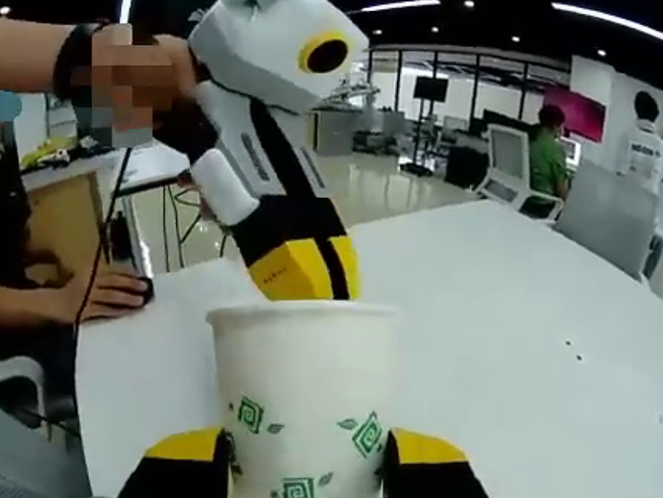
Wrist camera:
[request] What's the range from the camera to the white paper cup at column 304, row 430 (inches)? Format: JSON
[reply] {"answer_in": 3.2}
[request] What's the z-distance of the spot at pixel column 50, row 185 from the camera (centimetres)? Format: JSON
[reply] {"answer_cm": 114.4}
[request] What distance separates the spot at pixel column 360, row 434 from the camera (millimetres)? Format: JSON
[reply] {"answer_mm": 87}
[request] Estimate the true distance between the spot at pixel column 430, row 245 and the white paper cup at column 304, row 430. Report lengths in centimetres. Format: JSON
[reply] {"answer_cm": 62.5}
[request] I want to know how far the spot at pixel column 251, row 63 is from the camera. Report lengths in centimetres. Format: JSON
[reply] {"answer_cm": 13.0}
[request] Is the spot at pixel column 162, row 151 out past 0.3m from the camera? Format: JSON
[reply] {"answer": true}
